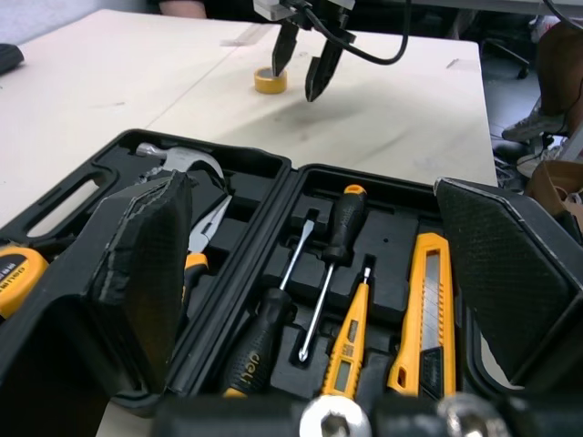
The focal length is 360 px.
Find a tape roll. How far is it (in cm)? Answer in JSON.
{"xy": [268, 84], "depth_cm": 49.5}
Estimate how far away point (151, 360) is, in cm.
6.6
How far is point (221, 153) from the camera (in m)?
0.354
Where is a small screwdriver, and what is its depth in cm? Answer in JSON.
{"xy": [341, 381], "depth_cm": 20.0}
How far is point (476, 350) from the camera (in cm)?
20.1
